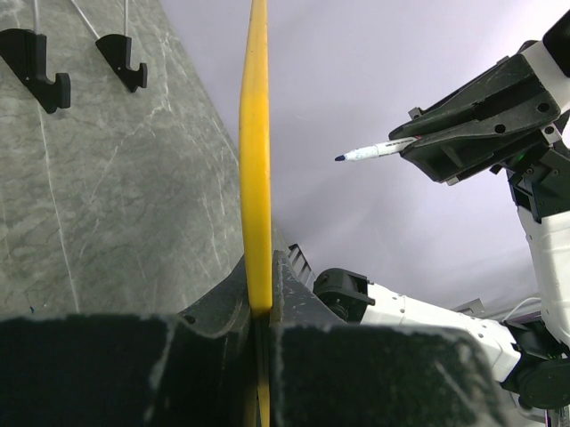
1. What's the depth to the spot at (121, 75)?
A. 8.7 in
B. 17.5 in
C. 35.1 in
B
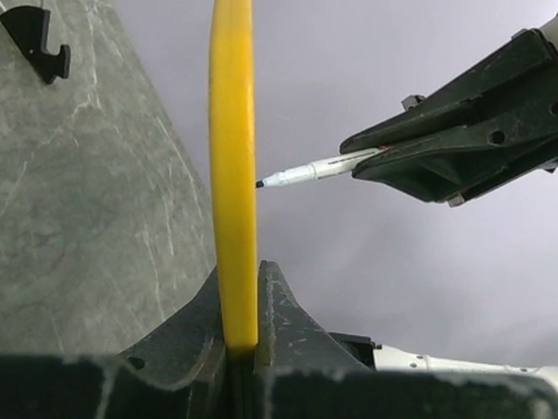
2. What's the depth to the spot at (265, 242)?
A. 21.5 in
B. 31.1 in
B
